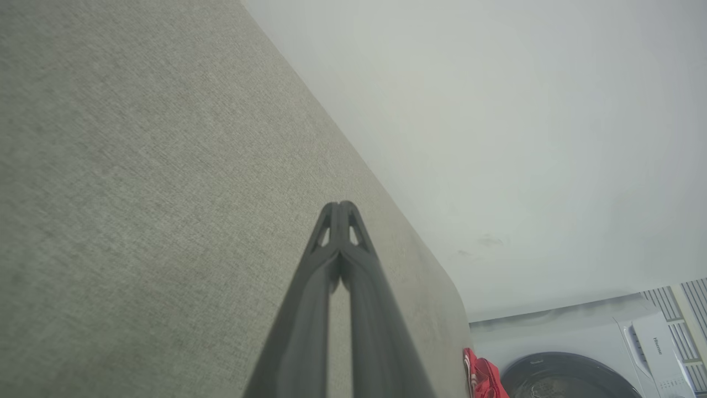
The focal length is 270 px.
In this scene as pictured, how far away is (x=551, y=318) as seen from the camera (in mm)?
1071

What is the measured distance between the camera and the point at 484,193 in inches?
29.95

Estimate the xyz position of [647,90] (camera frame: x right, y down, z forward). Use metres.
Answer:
(0.635, -0.213, 0.543)

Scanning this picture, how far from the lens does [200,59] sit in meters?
0.236

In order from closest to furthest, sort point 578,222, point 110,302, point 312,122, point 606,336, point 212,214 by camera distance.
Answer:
point 110,302
point 212,214
point 312,122
point 578,222
point 606,336

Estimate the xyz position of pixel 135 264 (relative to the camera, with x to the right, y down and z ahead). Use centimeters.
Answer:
(-11.7, 4.0, 14.3)

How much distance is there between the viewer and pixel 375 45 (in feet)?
1.789

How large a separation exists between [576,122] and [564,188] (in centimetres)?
20.2

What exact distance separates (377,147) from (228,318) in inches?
22.75

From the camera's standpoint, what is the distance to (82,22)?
0.163m

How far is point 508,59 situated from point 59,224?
67.6 centimetres

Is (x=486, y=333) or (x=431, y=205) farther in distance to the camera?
(x=486, y=333)

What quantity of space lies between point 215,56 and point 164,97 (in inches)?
3.44

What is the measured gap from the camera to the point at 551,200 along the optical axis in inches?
29.64

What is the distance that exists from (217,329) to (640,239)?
119.5cm

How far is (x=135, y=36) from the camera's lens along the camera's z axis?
19.2cm

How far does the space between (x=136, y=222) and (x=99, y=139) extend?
5.2 centimetres

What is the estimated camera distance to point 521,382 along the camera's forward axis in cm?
100.4

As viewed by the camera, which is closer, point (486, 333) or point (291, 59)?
point (291, 59)

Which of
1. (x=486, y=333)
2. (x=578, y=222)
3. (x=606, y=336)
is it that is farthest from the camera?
(x=486, y=333)

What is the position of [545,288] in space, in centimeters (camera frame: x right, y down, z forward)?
(74.6, 37.8, 101.7)

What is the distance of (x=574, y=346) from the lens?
0.975 m

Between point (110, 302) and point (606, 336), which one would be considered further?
point (606, 336)
